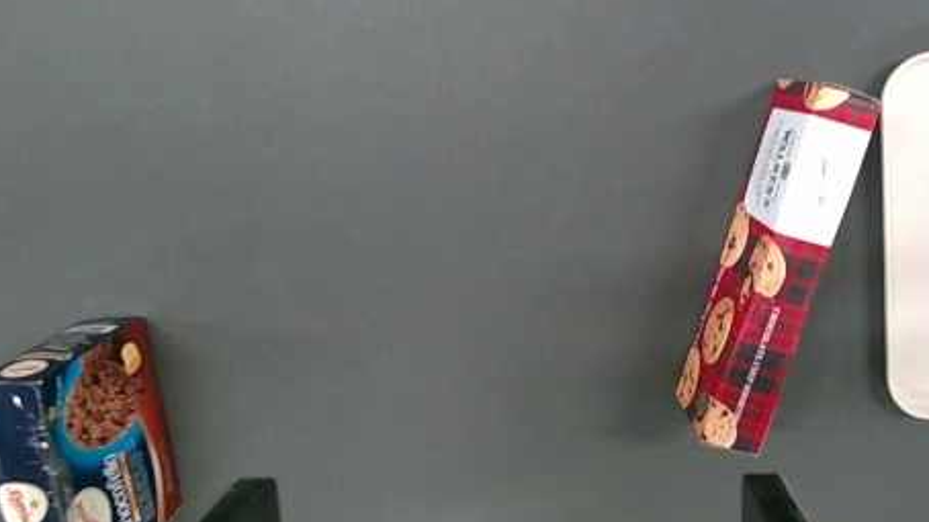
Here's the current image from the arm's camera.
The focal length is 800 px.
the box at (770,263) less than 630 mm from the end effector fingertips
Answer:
yes
